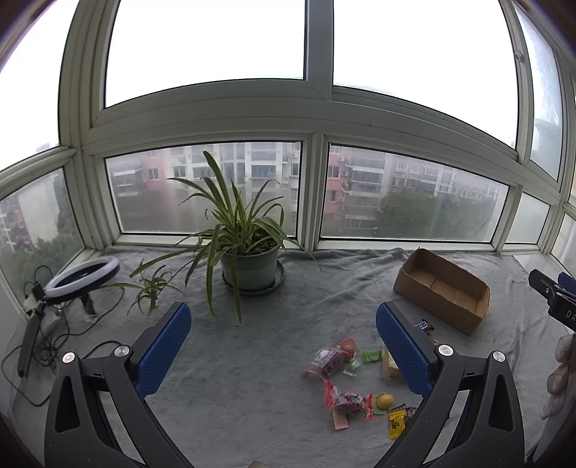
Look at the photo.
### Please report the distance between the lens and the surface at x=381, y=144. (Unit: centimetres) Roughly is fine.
It's roughly 47 cm from the lens.

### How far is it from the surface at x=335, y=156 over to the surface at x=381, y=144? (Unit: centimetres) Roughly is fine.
Around 12 cm.

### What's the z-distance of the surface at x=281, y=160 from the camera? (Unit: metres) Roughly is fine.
Somewhere near 0.54 m.

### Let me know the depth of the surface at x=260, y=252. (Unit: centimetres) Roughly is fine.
Maybe 46 cm.

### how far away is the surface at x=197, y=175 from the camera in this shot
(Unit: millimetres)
Maybe 561 mm.

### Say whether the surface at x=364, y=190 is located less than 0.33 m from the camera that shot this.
no

